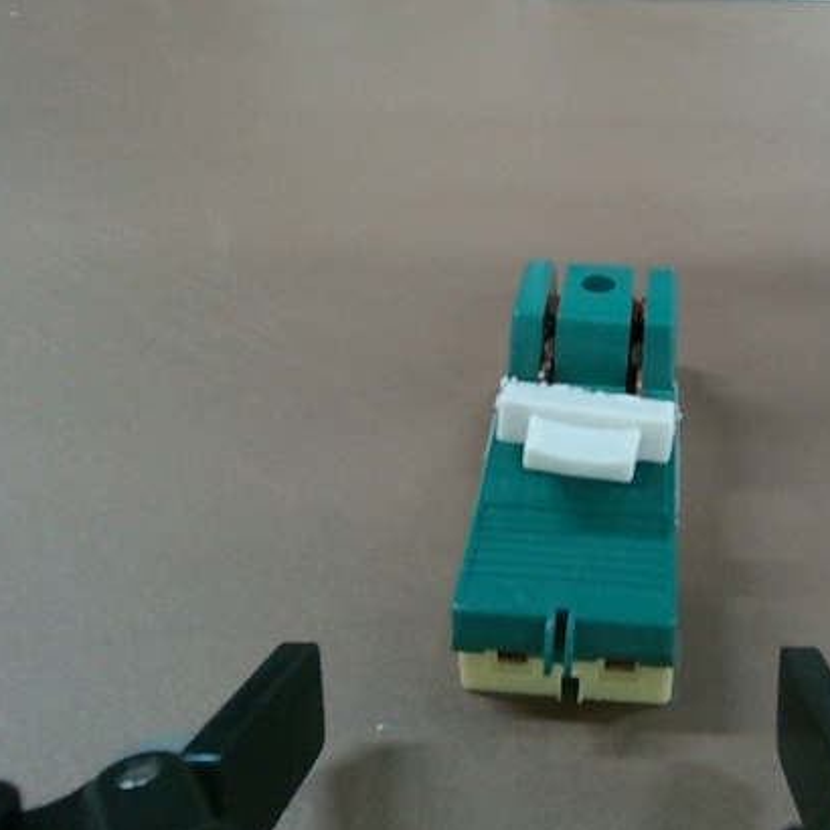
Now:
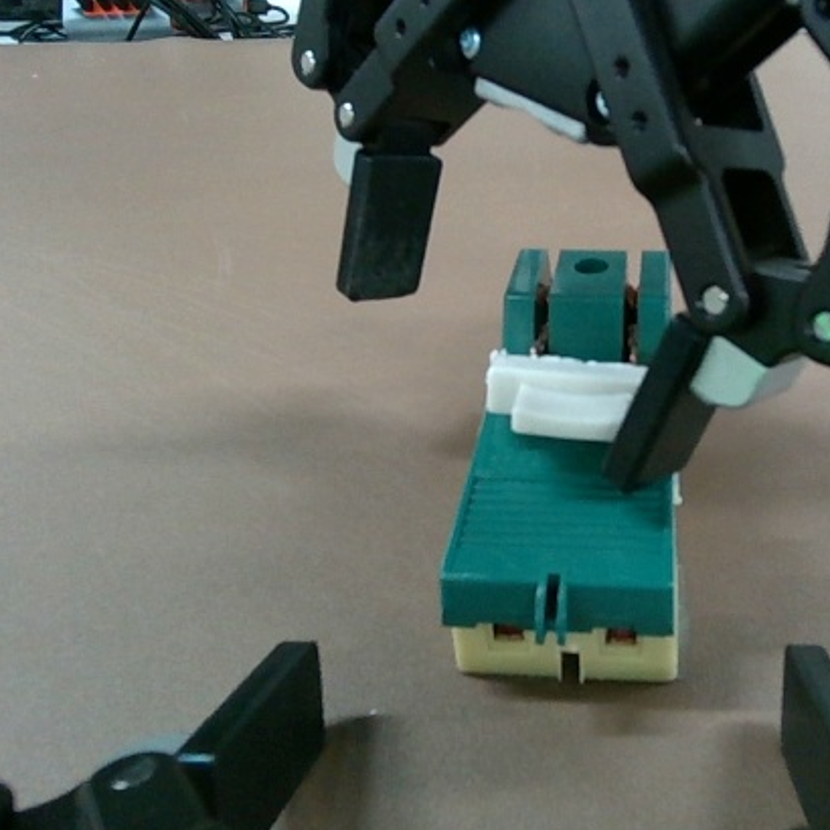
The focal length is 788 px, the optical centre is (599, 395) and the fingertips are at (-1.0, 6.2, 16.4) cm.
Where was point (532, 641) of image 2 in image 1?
[538, 668]
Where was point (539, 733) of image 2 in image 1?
[539, 752]
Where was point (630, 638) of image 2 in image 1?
[628, 665]
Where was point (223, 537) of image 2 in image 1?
[229, 540]
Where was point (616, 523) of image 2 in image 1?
[621, 556]
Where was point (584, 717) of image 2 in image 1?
[581, 737]
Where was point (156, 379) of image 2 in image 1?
[156, 368]
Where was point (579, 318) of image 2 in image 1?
[586, 341]
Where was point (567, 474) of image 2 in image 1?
[574, 503]
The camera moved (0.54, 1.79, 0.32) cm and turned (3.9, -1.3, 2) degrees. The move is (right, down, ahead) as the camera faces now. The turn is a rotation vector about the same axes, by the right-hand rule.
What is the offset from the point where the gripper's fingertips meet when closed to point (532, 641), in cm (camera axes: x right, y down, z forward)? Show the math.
In image 1: (538, 668)
Lens distortion: small
Without the rotation = (538, 668) rotated by (-3.9, 1.3, -2) degrees = (565, 731)
Disparity in y = 731 - 641 = 90 px
Pixels from centre = 731 - 395 = 336 px
Depth = (focal length · move down - pixels from centre · move ahead) / disparity = (788 · 1.79 - 336 · 0.32) / 90 = (1410.52 - 107.52) / 90 = 1303 / 90 = 14.5 cm
Right of the camera = (x - centre x) · depth / focal length = (532 - 599) · 14.5 / 788 = -1.2 cm
Down from the camera = (y - centre y) · depth / focal length = (641 - 395) · 14.5 / 788 = 4.5 cm
Offset = (right, down, depth) - fingertips = (-1.2, 4.5, 14.5) - (-1.0, 6.2, 16.4) = (-0.2, -1.7, -1.9) cm
Is that point where the fingertips would close? no
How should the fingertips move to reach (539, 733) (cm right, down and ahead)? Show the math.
In image 1: (539, 752)
Lens distortion: small
Without the rotation = (539, 752) rotated by (-3.9, 1.3, -2) degrees = (569, 820)
Disparity in y = 820 - 733 = 87 px
Pixels from centre = 820 - 395 = 425 px
Depth = (focal length · move down - pixels from centre · move ahead) / disparity = (788 · 1.79 - 425 · 0.32) / 87 = (1410.52 - 136) / 87 = 1274.52 / 87 = 14.6 cm
Right of the camera = (x - centre x) · depth / focal length = (539 - 599) · 14.6 / 788 = -1.1 cm
Down from the camera = (y - centre y) · depth / focal length = (733 - 395) · 14.6 / 788 = 6.3 cm
Offset = (right, down, depth) - fingertips = (-1.1, 6.3, 14.6) - (-1.0, 6.2, 16.4) = (-0.1, 0.1, -1.8) cm
Is that point where the fingertips would close? yes
